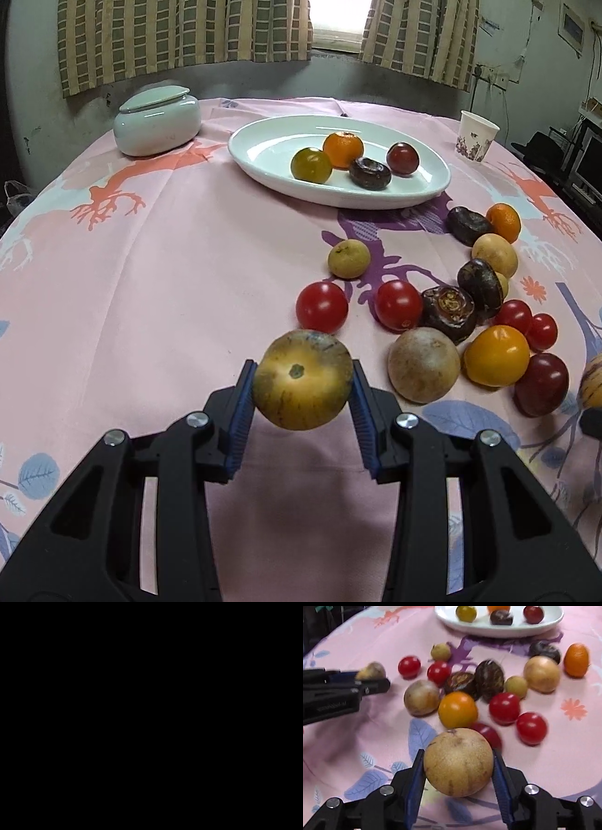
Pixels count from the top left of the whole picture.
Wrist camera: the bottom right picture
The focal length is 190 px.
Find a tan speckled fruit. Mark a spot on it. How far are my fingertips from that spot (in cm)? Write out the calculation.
Where the fingertips would meet: pixel (461, 758), depth ≈ 12.9 cm
Tan speckled fruit: pixel (458, 762), depth ≈ 9.4 cm
Ahead = object depth - fingertip depth = 9.4 - 12.9 = -3.5 cm
Right of the fingertips ≈ -0.2 cm
Down from the fingertips ≈ -0.8 cm
Straight-line distance = sqrt(ahead^2 + right^2 + down^2) = sqrt((-3.5)^2 + (-0.2)^2 + (-0.8)^2) = 3.6 cm
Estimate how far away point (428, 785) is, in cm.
15.2
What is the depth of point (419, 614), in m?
0.401
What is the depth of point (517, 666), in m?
0.240
